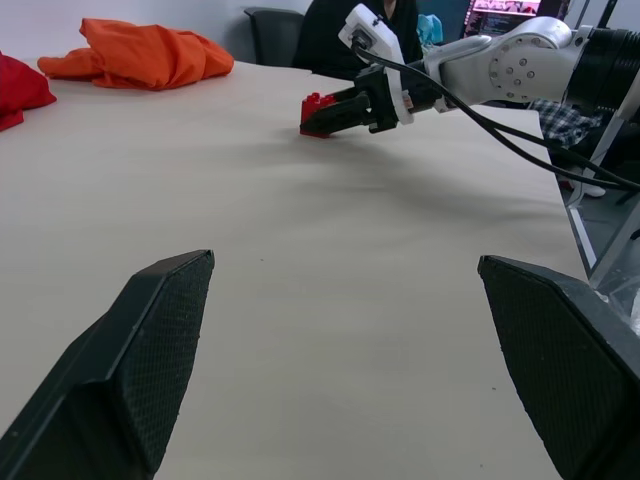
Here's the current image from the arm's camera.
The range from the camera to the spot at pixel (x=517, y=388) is 8.2 centimetres.
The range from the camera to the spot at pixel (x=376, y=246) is 26.7 centimetres.
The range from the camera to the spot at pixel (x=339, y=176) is 35.9 centimetres.
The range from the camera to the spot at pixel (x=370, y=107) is 40.2 centimetres.
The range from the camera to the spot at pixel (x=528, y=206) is 34.3 centimetres.
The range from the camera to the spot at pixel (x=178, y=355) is 7.7 centimetres.
